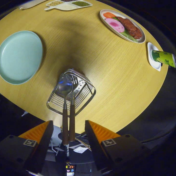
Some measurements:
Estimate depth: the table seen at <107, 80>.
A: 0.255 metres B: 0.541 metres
A
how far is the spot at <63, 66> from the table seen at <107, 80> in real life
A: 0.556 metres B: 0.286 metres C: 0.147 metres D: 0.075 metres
C
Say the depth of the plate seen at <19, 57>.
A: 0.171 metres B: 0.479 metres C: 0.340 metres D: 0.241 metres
A
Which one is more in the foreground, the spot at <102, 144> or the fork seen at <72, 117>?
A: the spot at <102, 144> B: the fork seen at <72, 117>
A
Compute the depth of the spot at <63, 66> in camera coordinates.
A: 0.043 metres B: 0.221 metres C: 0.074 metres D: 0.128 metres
B
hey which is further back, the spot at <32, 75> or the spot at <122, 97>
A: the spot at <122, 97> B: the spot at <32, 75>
A
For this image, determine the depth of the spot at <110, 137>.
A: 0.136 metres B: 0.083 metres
B
